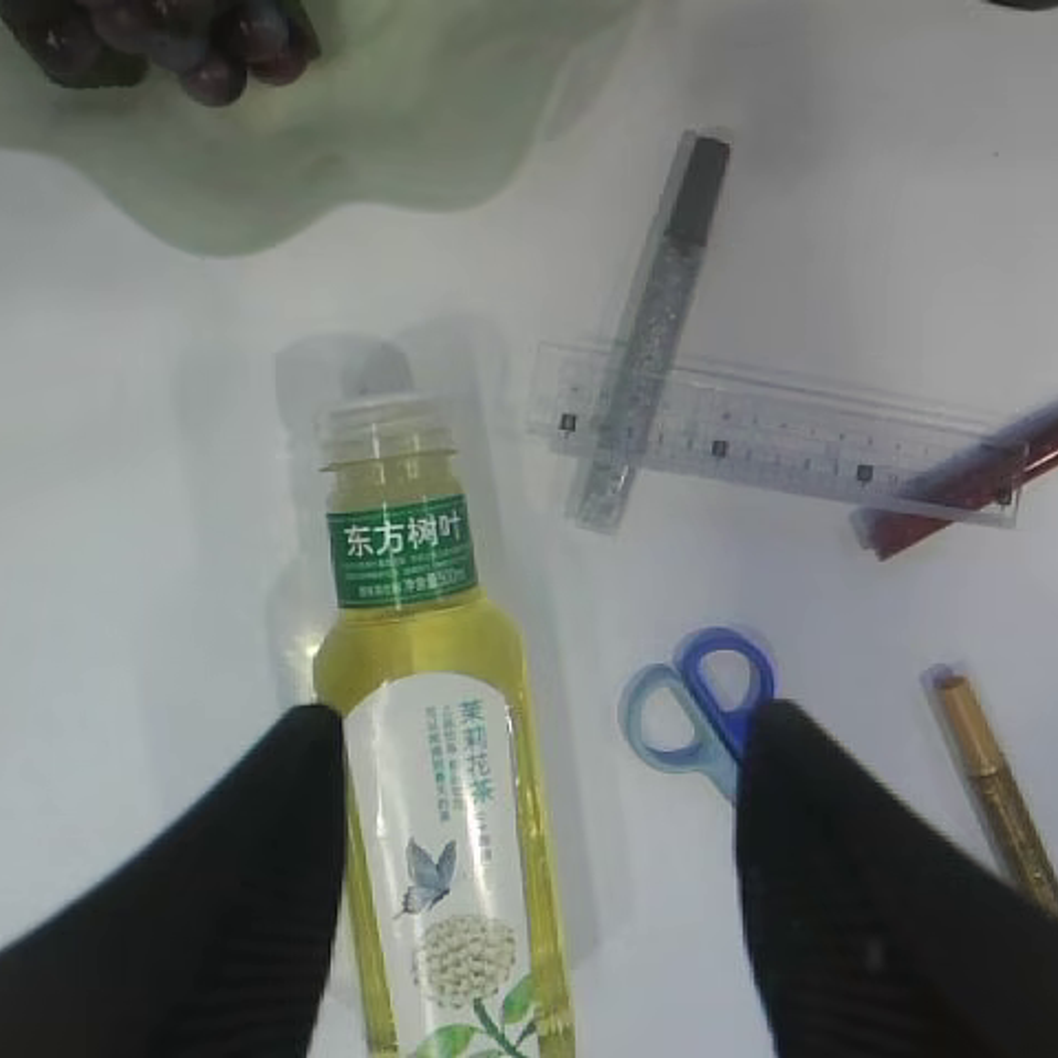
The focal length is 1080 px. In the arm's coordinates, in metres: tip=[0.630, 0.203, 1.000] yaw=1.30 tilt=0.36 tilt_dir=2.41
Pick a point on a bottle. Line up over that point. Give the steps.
Bottle: at (422, 662)
Going straight down, the gripper lands at: (427, 575)
Offset right in the image ≈ -0.002 m
Offset up in the image ≈ -0.022 m
Image right, in the arm's axes = (cos(yaw), sin(yaw)) = (cos(1.30), sin(1.30)) = (0.267, 0.964)
Image up, in the arm's axes = (-sin(yaw), cos(yaw)) = (-0.964, 0.267)
Move = offset right · image right + offset up · image up = -0.002 · (0.267, 0.964) + (-0.022) · (-0.964, 0.267) = (0.021, -0.008) m
New position = tip + move = (0.630, 0.203) + (0.021, -0.008) = (0.651, 0.195) m
Length of the move = √(0.021² + (-0.008)²) = 0.022 m
Lined up before the move (within 0.02 m)? 0.022 ≥ 0.02, so no
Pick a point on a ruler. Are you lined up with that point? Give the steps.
Ruler: at (779, 430)
Going straight down, the gripper lands at: (427, 575)
Offset right in the image ≈ 0.121 m
Offset up in the image ≈ 0.040 m
Image right, in the arm's axes = (cos(yaw), sin(yaw)) = (cos(1.30), sin(1.30)) = (0.267, 0.964)
Image up, in the arm's axes = (-sin(yaw), cos(yaw)) = (-0.964, 0.267)
Move = offset right · image right + offset up · image up = 0.121 · (0.267, 0.964) + 0.040 · (-0.964, 0.267) = (-0.006, 0.127) m
New position = tip + move = (0.630, 0.203) + (-0.006, 0.127) = (0.624, 0.330) m
Length of the move = √((-0.006)² + 0.127²) = 0.127 m
Lined up (within 0.02 m)? 0.127 ≥ 0.02, so no
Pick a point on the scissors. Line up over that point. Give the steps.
Scissors: at (721, 728)
Going straight down, the gripper lands at: (427, 575)
Offset right in the image ≈ 0.099 m
Offset up in the image ≈ -0.059 m
Image right, in the arm's axes = (cos(yaw), sin(yaw)) = (cos(1.30), sin(1.30)) = (0.267, 0.964)
Image up, in the arm's axes = (-sin(yaw), cos(yaw)) = (-0.964, 0.267)
Move = offset right · image right + offset up · image up = 0.099 · (0.267, 0.964) + (-0.059) · (-0.964, 0.267) = (0.083, 0.080) m
New position = tip + move = (0.630, 0.203) + (0.083, 0.080) = (0.713, 0.283) m
Length of the move = √(0.083² + 0.080²) = 0.115 m
Lined up before the move (within 0.02 m)? 0.115 ≥ 0.02, so no
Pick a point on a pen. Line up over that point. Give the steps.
Pen: at (990, 776)
Going straight down, the gripper lands at: (427, 575)
Offset right in the image ≈ 0.192 m
Offset up in the image ≈ -0.076 m
Image right, in the arm's axes = (cos(yaw), sin(yaw)) = (cos(1.30), sin(1.30)) = (0.267, 0.964)
Image up, in the arm's axes = (-sin(yaw), cos(yaw)) = (-0.964, 0.267)
Move = offset right · image right + offset up · image up = 0.192 · (0.267, 0.964) + (-0.076) · (-0.964, 0.267) = (0.125, 0.165) m
New position = tip + move = (0.630, 0.203) + (0.125, 0.165) = (0.755, 0.368) m
Length of the move = √(0.125² + 0.165²) = 0.207 m
Lined up before the move (within 0.02 m)? 0.207 ≥ 0.02, so no
